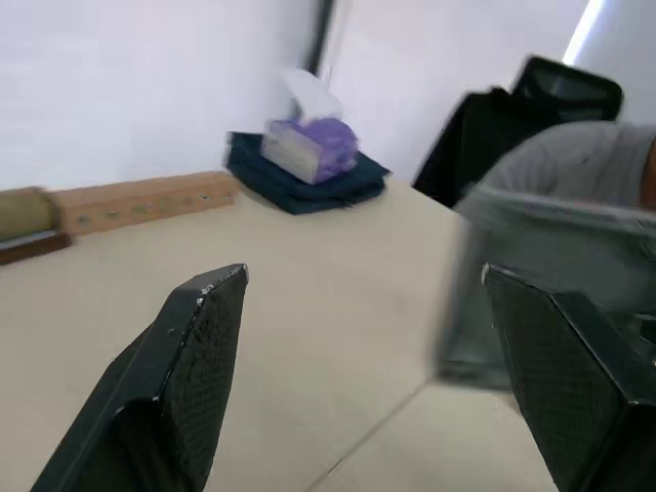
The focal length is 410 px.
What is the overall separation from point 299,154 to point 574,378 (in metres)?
0.522

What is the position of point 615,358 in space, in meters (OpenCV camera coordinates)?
(0.044, 0.017, 0.061)

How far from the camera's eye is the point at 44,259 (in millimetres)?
357

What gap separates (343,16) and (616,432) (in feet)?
3.383

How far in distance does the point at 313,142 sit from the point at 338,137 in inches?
1.81

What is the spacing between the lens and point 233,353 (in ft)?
0.299

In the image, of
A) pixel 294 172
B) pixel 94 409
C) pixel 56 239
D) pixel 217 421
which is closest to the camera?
pixel 94 409

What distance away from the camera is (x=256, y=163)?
568mm

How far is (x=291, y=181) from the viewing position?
0.559 m

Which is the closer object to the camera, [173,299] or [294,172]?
[173,299]

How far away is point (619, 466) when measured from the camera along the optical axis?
60 mm

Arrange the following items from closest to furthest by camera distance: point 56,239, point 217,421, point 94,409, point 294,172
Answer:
point 94,409, point 217,421, point 56,239, point 294,172

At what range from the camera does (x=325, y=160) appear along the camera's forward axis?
0.561m

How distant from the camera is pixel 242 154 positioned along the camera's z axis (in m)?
0.570

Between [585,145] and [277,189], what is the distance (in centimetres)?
66.1

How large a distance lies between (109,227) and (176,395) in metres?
0.414

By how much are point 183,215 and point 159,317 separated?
1.430ft

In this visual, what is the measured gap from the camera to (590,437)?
62 millimetres

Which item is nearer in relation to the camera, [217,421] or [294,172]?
[217,421]

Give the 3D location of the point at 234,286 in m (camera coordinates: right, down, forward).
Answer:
(-0.022, 0.009, 0.093)

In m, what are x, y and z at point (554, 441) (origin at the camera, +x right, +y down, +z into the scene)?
(0.040, 0.035, 0.072)

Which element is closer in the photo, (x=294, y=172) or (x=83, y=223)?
(x=83, y=223)

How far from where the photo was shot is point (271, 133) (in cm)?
57.3
